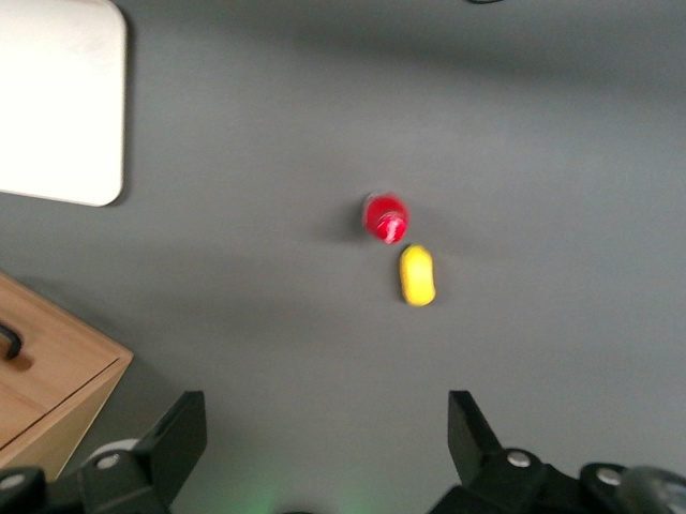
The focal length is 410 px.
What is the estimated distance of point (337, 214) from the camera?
58.2cm

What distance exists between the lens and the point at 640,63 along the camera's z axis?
534 millimetres

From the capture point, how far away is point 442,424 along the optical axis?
0.657 m

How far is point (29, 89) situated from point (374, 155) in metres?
0.467

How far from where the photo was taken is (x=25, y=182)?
571mm

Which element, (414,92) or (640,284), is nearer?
(414,92)

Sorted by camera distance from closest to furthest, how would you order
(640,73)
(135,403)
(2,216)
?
(640,73) < (2,216) < (135,403)

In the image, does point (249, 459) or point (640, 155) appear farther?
point (249, 459)

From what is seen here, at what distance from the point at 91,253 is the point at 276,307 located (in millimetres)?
279

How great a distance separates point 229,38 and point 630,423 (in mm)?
829

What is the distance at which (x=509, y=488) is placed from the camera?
0.277 ft

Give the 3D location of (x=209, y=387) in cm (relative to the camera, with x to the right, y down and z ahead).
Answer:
(-21.7, 20.3, 64.5)

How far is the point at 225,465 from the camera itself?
2.221 ft

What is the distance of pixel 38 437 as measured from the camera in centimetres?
44.4

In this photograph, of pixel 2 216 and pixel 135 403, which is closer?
pixel 2 216

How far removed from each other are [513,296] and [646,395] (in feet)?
0.918

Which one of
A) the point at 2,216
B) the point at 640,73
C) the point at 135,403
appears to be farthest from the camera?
the point at 135,403

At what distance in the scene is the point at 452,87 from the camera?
543mm

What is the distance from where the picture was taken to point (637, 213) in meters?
0.579

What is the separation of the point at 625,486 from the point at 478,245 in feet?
1.714

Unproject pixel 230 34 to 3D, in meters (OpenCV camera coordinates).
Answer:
(-0.151, -0.288, 0.529)

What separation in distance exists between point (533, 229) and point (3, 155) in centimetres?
74.4

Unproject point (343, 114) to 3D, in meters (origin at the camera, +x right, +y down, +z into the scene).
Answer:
(-0.006, -0.192, 0.551)
